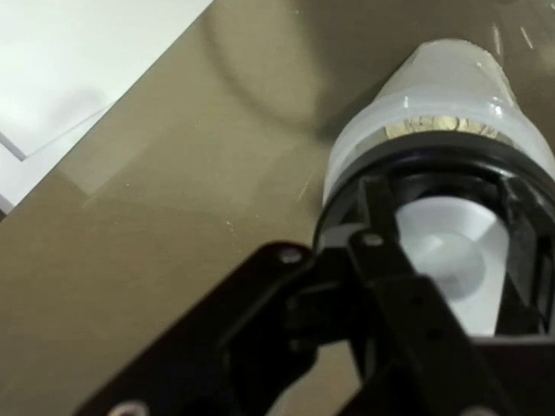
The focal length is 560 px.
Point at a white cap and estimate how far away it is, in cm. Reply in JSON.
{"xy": [452, 232], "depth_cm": 17.1}
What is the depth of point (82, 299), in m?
0.459
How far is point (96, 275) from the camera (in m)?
0.445
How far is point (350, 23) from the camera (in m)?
0.325
